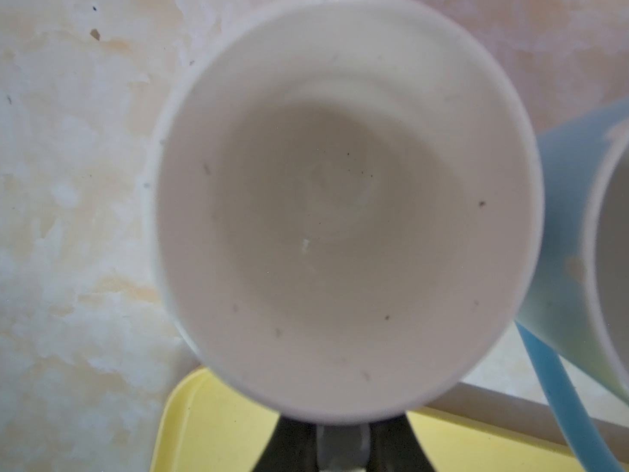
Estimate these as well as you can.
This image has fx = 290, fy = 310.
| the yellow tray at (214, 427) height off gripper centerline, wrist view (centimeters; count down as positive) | 8.9 |
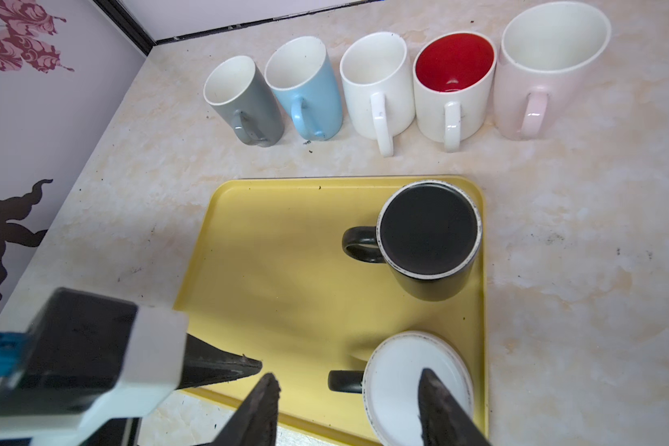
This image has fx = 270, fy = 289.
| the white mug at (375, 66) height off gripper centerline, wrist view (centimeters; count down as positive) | -11.1 |
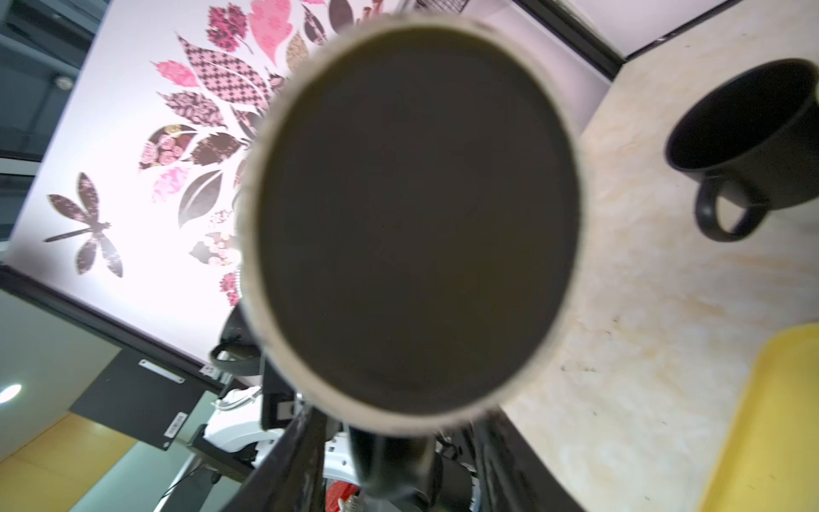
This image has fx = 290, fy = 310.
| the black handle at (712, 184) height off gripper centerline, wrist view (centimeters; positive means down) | -2.7 |
